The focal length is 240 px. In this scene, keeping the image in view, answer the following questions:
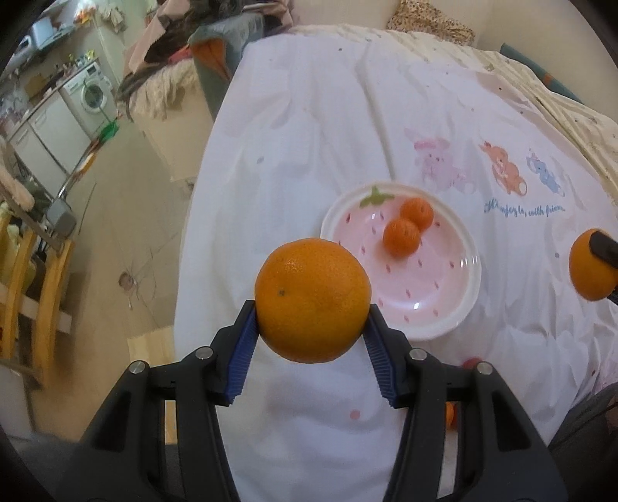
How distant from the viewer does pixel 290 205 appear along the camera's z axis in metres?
0.271

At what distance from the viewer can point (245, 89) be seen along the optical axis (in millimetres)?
323

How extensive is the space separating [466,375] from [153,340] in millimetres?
723

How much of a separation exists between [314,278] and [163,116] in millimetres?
701

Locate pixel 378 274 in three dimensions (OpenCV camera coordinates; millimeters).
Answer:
(76, 30, 256)

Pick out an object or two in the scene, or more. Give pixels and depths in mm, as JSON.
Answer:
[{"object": "big orange", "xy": [312, 300], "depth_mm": 99}, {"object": "cloth-covered desk", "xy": [309, 135], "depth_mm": 343}]

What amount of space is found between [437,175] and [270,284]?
33.1cm

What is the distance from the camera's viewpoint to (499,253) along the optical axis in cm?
24.9

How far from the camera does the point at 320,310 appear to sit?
0.098 metres

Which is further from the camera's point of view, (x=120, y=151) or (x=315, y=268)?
(x=120, y=151)

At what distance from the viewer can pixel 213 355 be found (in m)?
0.073

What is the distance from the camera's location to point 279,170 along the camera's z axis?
284 millimetres

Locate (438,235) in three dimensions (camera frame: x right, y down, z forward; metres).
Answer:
(0.166, -0.016, 0.276)

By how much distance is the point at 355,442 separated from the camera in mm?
161

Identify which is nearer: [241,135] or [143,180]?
[241,135]

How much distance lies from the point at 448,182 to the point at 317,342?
33.7cm

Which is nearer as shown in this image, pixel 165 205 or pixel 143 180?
pixel 165 205

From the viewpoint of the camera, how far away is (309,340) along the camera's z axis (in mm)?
96
